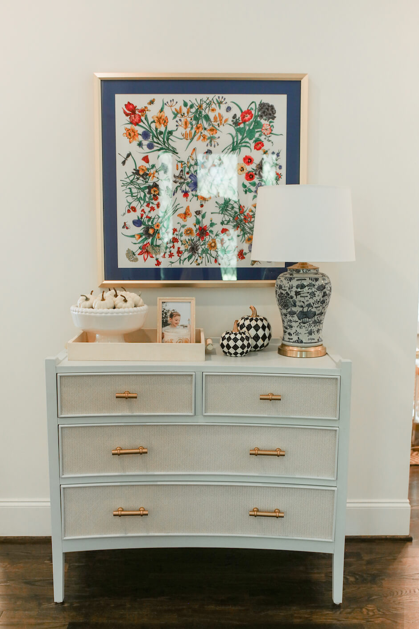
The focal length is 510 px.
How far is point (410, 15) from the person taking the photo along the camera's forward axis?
204 cm

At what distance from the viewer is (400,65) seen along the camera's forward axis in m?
2.07

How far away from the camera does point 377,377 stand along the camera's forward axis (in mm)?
2237

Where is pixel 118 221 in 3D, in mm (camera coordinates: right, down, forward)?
(-378, -389, 2125)

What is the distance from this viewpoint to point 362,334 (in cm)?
221

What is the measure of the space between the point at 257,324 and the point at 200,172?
688mm

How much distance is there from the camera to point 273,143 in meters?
2.09

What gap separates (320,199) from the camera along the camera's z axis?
1.70 meters

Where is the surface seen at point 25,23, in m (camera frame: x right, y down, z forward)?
(-0.74, -1.16, 2.04)

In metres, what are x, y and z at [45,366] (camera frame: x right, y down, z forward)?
(-0.57, 0.18, 1.75)

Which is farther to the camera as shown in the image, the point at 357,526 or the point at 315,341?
the point at 357,526

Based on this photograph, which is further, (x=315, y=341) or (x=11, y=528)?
(x=11, y=528)

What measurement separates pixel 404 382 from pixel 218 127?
136cm

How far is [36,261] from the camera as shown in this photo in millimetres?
2167

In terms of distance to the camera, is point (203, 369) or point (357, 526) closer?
point (203, 369)

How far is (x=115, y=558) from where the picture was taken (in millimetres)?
2100

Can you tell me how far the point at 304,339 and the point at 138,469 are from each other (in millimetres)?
761

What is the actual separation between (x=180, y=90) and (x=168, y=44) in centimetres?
19

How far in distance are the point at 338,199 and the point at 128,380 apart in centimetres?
95

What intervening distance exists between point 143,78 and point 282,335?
1.18 metres

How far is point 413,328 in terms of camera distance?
2210 mm
